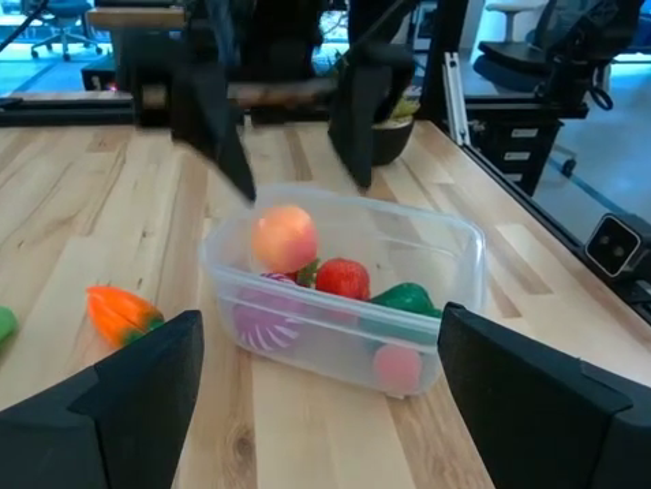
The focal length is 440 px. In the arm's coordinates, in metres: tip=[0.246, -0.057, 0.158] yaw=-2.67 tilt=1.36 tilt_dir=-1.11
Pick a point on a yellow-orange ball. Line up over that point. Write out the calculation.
Yellow-orange ball: at (285, 238)
Spot straight below the gripper: below the picture
Offset right in the picture ≈ -0.001 m
Offset up in the picture ≈ 0.187 m
Picture right, in the arm's axes = (cos(yaw), sin(yaw)) = (cos(-2.67), sin(-2.67)) = (-0.891, -0.454)
Picture up, in the arm's axes = (-sin(yaw), cos(yaw)) = (0.454, -0.891)
Move = offset right × picture right + offset up × picture up = -0.001 × (-0.891, -0.454) + 0.187 × (0.454, -0.891) = (0.086, -0.166) m
New position = tip + move = (0.246, -0.057) + (0.086, -0.166) = (0.332, -0.223) m
Length of the move = √(0.086² + (-0.166)²) = 0.187 m
Lined up before moving (within 0.02 m)? 0.187 ≥ 0.02, so no
